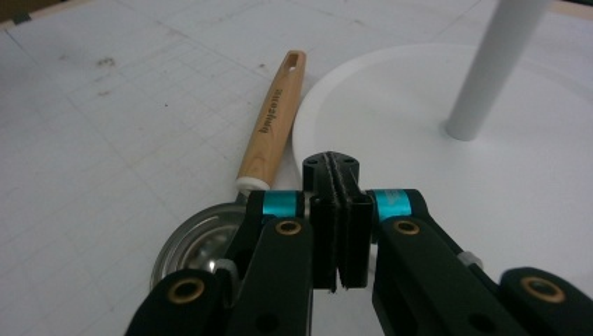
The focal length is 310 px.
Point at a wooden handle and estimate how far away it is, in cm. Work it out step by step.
Pixel: (262, 157)
Edges: (259, 117), (290, 127)
Apparent span = √((290 - 259)² + (127 - 117)²) = 33 px
Physical span ≈ 2.0 cm
Depth = focal length · physical span / apparent span = 310 · 2.0 / 33 = 18.8 cm
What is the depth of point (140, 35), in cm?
32.5
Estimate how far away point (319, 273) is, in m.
0.08
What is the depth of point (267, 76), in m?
0.26
